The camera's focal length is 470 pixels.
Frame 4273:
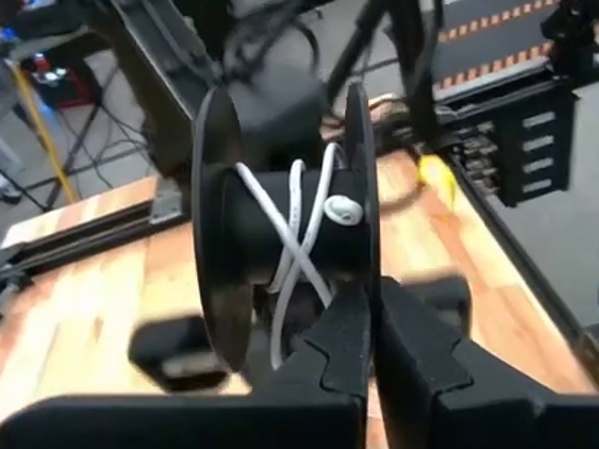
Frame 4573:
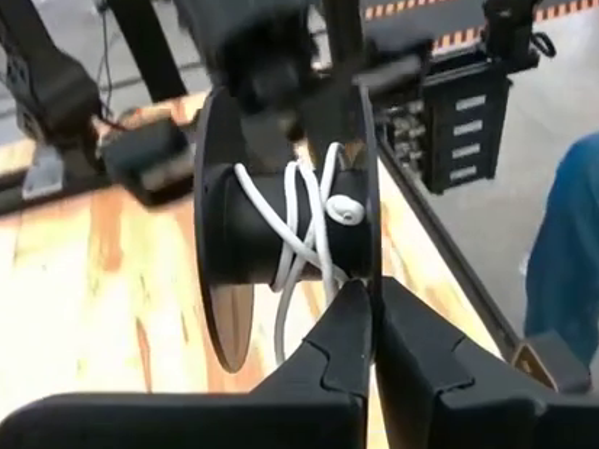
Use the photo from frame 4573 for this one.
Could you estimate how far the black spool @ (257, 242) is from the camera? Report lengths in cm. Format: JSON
{"estimate_cm": 12.4}

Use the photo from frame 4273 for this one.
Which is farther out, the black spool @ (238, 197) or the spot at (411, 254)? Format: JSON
{"estimate": "spot at (411, 254)"}

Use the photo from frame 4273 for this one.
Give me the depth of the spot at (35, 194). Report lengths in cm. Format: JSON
{"estimate_cm": 255.9}

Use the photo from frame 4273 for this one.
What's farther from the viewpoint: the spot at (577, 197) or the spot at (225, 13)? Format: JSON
{"estimate": "spot at (577, 197)"}

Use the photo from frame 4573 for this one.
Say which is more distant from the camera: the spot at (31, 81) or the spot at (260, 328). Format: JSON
{"estimate": "spot at (31, 81)"}

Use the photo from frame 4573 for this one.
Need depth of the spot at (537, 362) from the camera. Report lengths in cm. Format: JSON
{"estimate_cm": 31.9}

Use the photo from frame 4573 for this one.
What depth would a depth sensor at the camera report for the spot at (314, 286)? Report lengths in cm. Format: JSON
{"estimate_cm": 45.8}

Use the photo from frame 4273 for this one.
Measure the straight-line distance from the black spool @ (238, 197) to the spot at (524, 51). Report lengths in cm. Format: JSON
{"estimate_cm": 233.7}

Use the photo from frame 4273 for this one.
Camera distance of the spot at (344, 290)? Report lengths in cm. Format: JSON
{"estimate_cm": 9.6}

